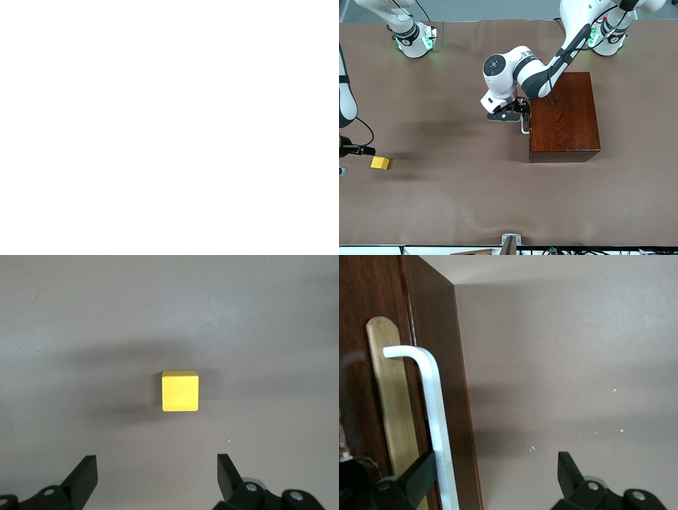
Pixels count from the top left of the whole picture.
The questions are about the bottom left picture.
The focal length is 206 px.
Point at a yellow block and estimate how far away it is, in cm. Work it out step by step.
Pixel: (180, 391)
Edges: (161, 390), (198, 390)
Size in the image = 198 - 161 = 37 px
Actual size ≈ 5.0 cm
Distance from the camera = focal length · actual size / size in the image = 206 · 5.0 / 37 = 27.8 cm
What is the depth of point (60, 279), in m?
0.29
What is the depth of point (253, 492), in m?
0.10
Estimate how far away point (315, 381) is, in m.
0.32
